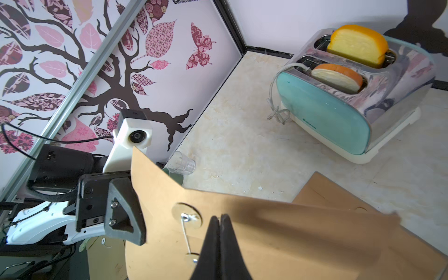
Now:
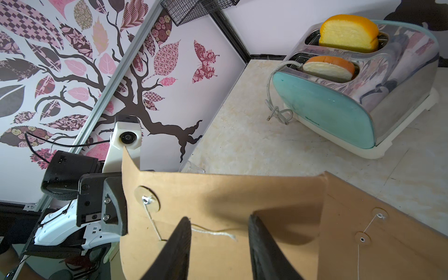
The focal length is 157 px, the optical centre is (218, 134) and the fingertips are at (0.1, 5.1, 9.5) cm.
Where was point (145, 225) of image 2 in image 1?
[175, 239]
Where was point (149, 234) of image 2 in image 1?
[178, 247]
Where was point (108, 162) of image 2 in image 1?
[112, 160]
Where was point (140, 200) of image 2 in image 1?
[177, 216]
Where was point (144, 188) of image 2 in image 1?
[186, 206]
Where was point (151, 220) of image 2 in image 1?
[185, 235]
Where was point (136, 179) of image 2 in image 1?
[175, 195]
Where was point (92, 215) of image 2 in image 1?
[94, 219]
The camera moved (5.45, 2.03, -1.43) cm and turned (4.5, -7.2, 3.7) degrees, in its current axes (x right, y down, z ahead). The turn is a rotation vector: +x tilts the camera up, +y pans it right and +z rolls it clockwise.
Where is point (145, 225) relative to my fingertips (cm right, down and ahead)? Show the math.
In image 1: (175, 239)
Lens distortion: small
With the camera's turn undone = (175, 239) rotated by (-4.5, 7.2, -3.7) degrees = (201, 257)
Parallax in x = 201 - 145 = 56 px
Pixels from centre = 201 - 218 = -17 px
Depth = (focal length * move right - pixels from centre * move ahead) / parallax = (157 * 5.45 - (-17) * (-1.43)) / 56 = (855.65 - 24.31) / 56 = 831.34 / 56 = 14.8 cm
Right of the camera ~ -6.9 cm
Down from the camera ~ 8.0 cm
From the fingertips = (right, down, depth) - fingertips = (-6.9, 8.0, 14.8) - (0.1, 5.1, 9.5) = (-7.0, 2.9, 5.3) cm
Would closing now pinch that exact spot? no
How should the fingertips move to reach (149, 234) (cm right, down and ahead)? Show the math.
In image 1: (178, 247)
Lens distortion: small
With the camera's turn undone = (178, 247) rotated by (-4.5, 7.2, -3.7) degrees = (205, 266)
Parallax in x = 205 - 149 = 56 px
Pixels from centre = 205 - 218 = -13 px
Depth = (focal length * move right - pixels from centre * move ahead) / parallax = (157 * 5.45 - (-13) * (-1.43)) / 56 = (855.65 - 18.59) / 56 = 837.06 / 56 = 14.9 cm
Right of the camera ~ -6.5 cm
Down from the camera ~ 8.8 cm
From the fingertips = (right, down, depth) - fingertips = (-6.5, 8.8, 14.9) - (0.1, 5.1, 9.5) = (-6.6, 3.7, 5.4) cm
Would closing now pinch that exact spot? no
